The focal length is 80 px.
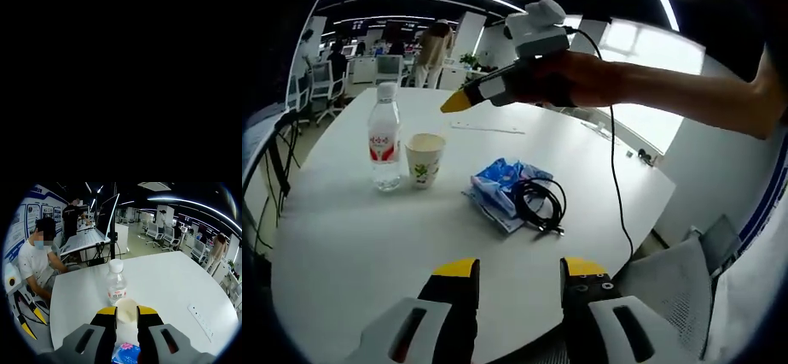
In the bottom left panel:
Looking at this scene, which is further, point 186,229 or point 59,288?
point 186,229

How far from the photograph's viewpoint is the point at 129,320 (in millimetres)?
161

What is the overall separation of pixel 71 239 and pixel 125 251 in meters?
1.713

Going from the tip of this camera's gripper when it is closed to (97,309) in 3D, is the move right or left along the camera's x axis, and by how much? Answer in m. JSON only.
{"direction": "left", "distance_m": 0.108}

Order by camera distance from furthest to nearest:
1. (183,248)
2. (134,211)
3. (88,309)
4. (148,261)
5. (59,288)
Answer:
(134,211) → (183,248) → (148,261) → (59,288) → (88,309)

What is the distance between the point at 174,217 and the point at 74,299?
582.6 cm

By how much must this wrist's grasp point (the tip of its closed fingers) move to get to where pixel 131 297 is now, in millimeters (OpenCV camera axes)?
(16, 48, 172)

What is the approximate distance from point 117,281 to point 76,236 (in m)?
0.557

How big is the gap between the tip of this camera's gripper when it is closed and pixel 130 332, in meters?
0.150

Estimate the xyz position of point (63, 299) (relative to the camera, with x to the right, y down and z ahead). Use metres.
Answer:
(-0.262, 0.122, 0.253)

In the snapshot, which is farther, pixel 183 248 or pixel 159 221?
pixel 183 248

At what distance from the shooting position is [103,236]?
370 millimetres

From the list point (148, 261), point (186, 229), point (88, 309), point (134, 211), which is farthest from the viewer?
point (134, 211)

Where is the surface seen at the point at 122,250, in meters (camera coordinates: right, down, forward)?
(-0.051, -0.512, 2.010)

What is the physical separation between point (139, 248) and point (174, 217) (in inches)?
154.36

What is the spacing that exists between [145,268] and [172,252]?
0.451 meters

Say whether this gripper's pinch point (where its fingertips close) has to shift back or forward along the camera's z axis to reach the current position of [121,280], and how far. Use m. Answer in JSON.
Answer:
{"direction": "forward", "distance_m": 0.061}

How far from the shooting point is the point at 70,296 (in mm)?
270

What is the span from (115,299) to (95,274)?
218mm

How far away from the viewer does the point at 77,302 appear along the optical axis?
25.6 cm

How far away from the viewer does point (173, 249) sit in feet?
8.095

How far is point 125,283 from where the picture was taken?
0.199 m

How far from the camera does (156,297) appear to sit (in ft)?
0.978

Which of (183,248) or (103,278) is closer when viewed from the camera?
(103,278)

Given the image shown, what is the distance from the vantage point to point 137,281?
1.207 feet

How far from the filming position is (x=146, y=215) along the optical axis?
14.032 feet

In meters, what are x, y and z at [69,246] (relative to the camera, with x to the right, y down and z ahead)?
(-0.295, -0.127, 0.338)
